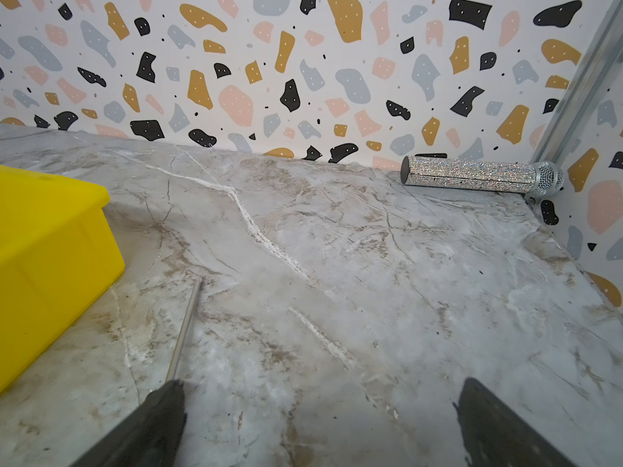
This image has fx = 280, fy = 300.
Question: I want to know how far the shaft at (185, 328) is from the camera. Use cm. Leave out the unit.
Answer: 21.0

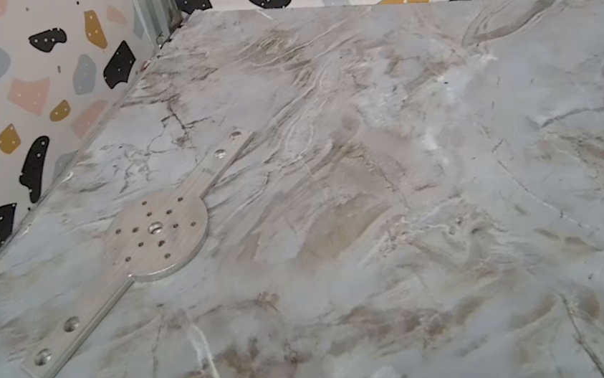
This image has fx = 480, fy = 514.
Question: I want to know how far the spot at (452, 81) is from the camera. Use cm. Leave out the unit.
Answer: 36.1

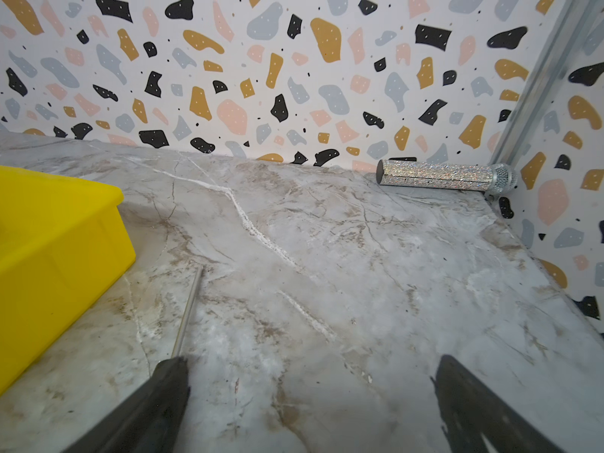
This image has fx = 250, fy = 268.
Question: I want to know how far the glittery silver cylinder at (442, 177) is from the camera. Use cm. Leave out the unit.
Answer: 39.7

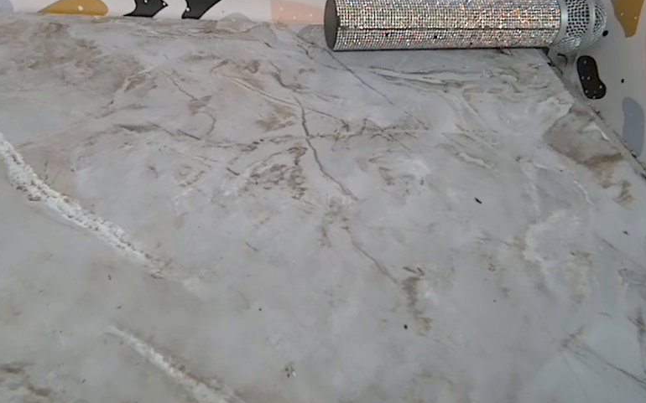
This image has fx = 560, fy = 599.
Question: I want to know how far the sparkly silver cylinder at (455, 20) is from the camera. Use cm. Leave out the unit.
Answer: 41.3

